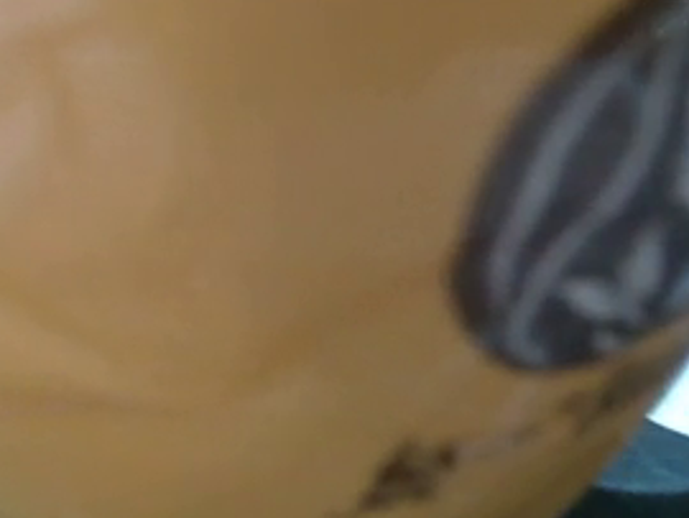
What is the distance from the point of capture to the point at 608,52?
48mm

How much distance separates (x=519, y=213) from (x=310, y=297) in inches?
0.44

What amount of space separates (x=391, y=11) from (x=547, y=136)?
1.0cm

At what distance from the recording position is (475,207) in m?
0.050

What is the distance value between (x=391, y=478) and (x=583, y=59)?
0.087ft

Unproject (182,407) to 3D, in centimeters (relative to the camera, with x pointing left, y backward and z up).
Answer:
(0.9, -5.4, -0.8)

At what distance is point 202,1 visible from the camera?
4.2 centimetres

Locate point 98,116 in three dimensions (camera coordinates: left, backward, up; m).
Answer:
(0.011, -0.044, 0.006)

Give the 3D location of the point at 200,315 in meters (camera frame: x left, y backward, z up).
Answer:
(0.007, -0.050, -0.003)

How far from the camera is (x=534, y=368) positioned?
0.058 meters

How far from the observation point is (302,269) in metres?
0.050

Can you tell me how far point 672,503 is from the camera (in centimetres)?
5.3

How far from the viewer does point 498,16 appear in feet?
0.150

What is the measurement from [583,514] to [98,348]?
29mm

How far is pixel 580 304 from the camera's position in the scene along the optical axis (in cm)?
5.6

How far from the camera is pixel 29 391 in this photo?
53 millimetres
